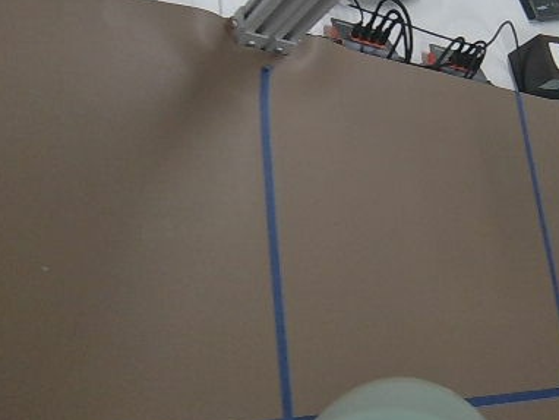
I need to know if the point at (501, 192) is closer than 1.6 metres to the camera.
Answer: Yes.
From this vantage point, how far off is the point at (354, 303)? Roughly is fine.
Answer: 0.67 metres.
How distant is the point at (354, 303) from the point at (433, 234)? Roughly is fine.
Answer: 0.14 metres.
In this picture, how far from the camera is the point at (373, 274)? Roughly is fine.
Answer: 0.69 metres.
